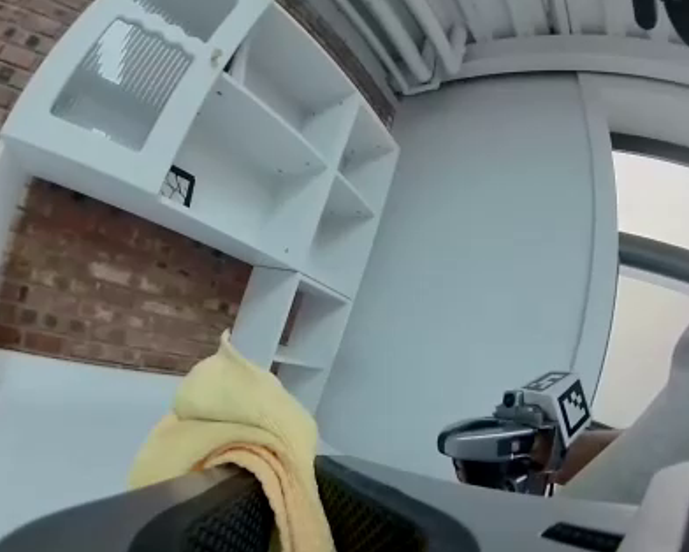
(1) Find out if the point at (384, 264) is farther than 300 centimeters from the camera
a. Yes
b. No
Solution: b
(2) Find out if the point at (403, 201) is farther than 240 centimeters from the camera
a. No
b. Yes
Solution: a
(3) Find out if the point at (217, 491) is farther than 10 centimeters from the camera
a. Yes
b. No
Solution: b
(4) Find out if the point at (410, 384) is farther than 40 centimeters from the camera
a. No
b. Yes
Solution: b
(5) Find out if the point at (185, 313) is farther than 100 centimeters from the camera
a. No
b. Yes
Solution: a
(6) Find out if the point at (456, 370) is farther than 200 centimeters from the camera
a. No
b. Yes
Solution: a
